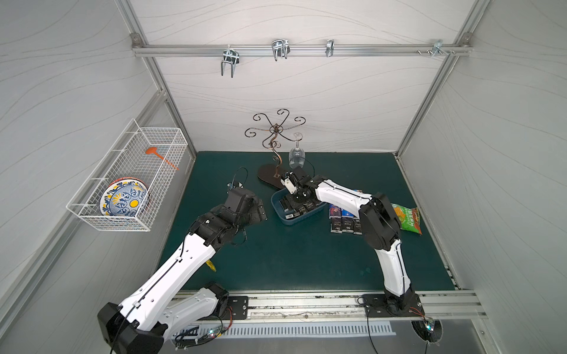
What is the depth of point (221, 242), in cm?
49.8
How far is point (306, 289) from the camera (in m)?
0.800
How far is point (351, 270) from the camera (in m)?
0.836
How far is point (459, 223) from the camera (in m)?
0.659
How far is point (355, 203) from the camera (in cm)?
58.5
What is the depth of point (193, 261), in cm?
45.0
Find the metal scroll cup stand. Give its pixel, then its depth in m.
(271, 142), 0.959 m
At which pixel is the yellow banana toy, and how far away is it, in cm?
(208, 262), 80.1 cm
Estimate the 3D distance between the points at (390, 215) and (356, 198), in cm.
9.5
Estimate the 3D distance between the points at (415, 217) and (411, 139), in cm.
45.1
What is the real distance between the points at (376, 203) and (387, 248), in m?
0.119
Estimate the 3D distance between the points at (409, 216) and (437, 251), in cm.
16.9
